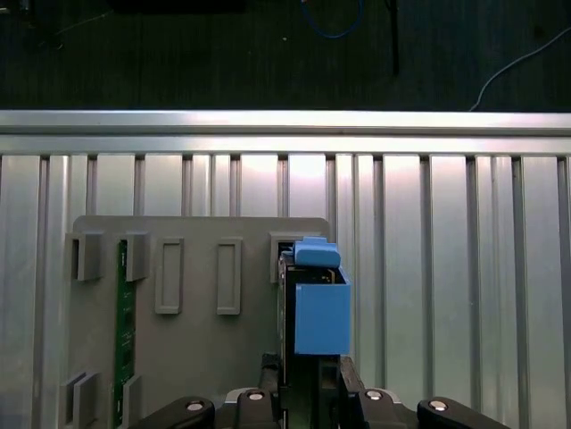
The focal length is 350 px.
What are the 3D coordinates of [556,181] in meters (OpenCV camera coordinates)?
(0.232, -0.032, 0.299)

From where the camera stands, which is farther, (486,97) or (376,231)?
(486,97)

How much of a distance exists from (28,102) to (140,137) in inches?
43.91

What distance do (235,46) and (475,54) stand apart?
789mm

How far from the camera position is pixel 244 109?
1.125m

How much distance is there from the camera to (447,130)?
0.983 feet

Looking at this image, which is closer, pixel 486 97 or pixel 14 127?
pixel 14 127

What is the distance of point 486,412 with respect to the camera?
11.34 inches

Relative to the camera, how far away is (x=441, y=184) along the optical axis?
0.297m

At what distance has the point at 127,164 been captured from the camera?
0.956 ft

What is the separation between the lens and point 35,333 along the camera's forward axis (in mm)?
283

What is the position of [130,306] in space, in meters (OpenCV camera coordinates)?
(-0.119, 0.067, 0.269)

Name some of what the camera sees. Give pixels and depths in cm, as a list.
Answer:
- disk [321, 314]: 12.4 cm

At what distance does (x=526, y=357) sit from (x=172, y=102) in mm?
1113

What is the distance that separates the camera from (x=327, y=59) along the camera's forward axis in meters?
1.140

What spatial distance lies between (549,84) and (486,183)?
1189 mm

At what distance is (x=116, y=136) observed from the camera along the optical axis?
293 millimetres

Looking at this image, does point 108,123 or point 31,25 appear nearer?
point 108,123
